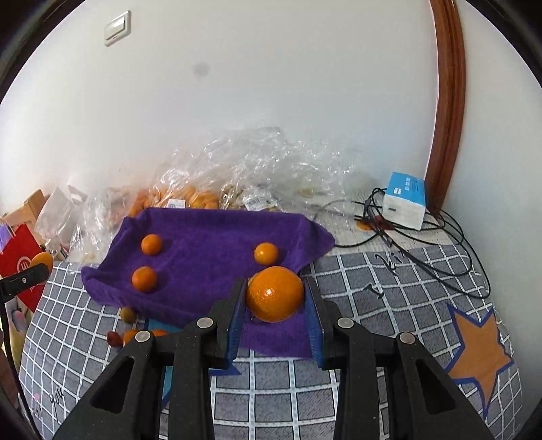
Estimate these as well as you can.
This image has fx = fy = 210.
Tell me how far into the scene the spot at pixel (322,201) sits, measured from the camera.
It's about 409 mm away.
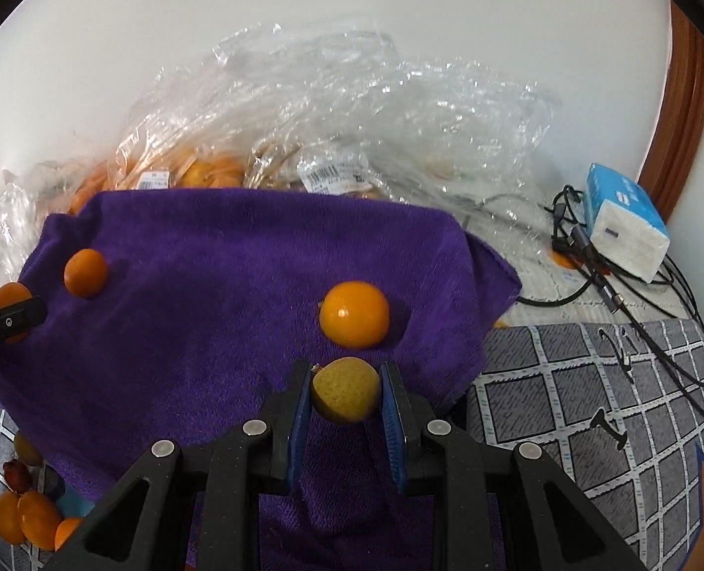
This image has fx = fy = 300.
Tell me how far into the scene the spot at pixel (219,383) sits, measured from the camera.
It's about 135 mm away.
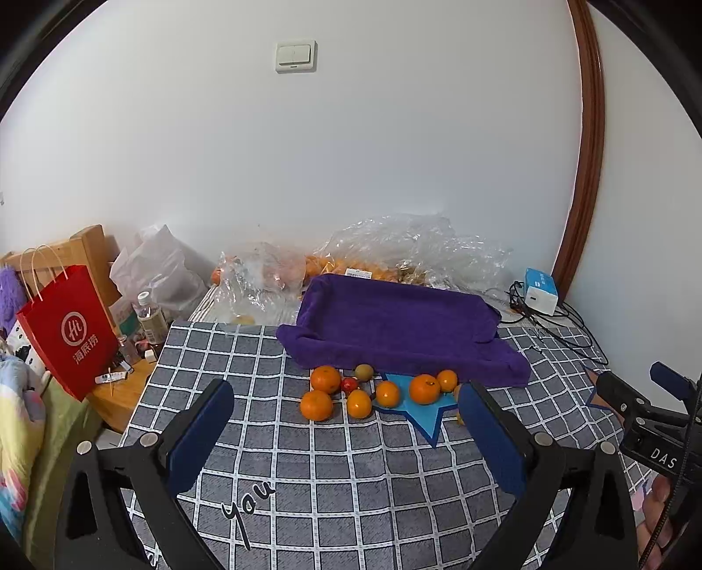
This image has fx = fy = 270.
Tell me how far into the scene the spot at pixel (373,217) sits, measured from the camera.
It's about 607 mm away.
